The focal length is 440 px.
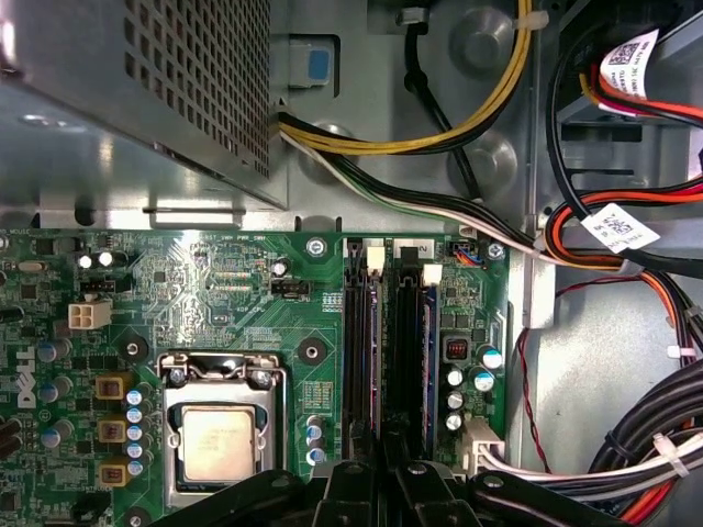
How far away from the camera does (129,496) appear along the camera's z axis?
0.603 ft

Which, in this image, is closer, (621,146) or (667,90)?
(667,90)

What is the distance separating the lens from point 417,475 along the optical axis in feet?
0.329

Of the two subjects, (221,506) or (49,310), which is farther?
(49,310)

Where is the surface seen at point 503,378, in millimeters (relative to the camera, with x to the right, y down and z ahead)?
(62, 44, 175)

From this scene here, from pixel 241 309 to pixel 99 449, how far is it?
3.38 inches

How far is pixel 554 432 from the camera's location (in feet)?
0.638

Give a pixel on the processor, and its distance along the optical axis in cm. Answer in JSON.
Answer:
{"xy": [220, 438], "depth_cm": 17.6}

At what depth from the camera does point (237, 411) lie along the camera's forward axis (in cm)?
17.6

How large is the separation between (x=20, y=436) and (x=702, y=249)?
24.8 centimetres

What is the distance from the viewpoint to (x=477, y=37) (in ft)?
0.596

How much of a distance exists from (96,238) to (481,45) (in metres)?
0.180

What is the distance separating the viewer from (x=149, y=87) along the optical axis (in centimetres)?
6.1

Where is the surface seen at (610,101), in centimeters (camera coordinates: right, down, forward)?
(7.4, -4.8, 12.3)

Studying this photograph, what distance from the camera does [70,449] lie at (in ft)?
0.597

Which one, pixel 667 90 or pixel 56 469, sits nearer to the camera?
pixel 667 90

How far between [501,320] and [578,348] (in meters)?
0.046

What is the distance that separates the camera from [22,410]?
0.183 metres
